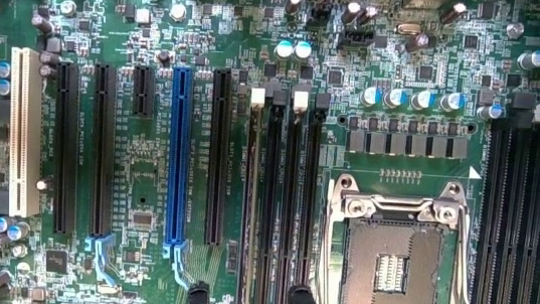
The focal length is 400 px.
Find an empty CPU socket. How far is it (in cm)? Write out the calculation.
Location: (395, 262)
Opposite edges: (346, 268), (434, 278)
Size in pixels = √((434 - 346)² + (278 - 268)²) = 89 px
Physical size ≈ 4.7 cm
Distance = focal length × physical size / size in pixels = 400 × 4.7 / 89 = 21.1 cm
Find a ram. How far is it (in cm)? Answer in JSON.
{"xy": [249, 244], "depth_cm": 21.1}
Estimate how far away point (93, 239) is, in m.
0.20
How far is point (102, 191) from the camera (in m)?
0.21
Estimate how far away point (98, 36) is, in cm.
20.8
